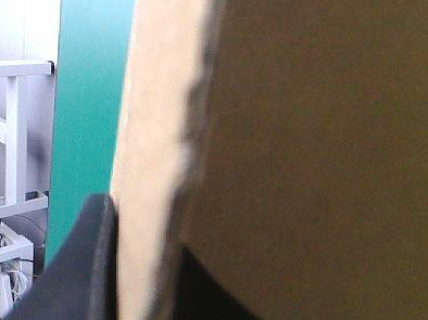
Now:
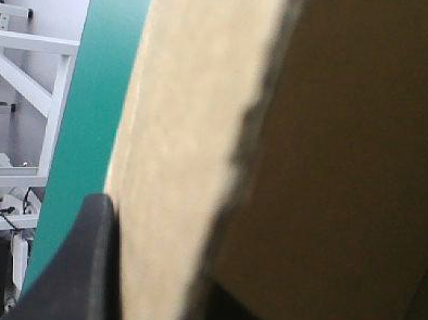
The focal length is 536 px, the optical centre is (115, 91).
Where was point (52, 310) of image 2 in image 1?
on the gripper
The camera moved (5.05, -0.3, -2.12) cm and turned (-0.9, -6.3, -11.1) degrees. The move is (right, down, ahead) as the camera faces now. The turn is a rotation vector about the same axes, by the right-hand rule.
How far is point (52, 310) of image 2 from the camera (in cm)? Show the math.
Match in image 1: it moves with the camera, so can't triangulate
Depth by eye ≈ 7.3 cm
